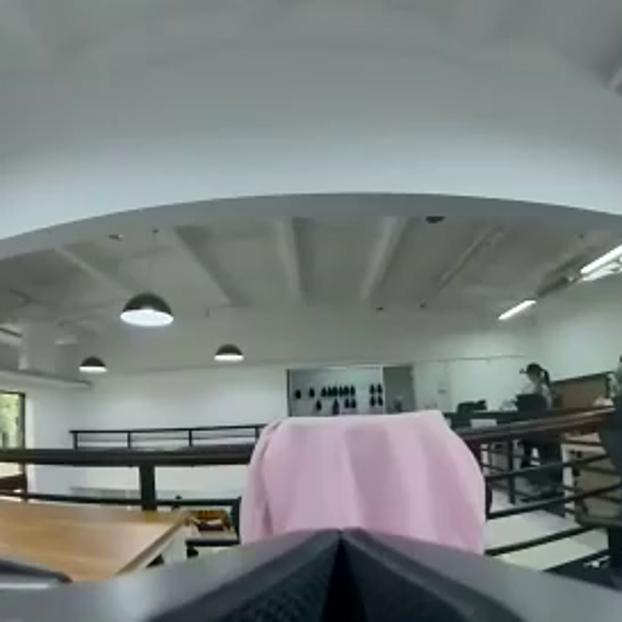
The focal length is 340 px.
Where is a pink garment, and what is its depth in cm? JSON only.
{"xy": [365, 477], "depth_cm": 52.9}
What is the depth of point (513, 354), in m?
6.389
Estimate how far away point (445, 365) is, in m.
6.207
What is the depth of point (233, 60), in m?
1.797
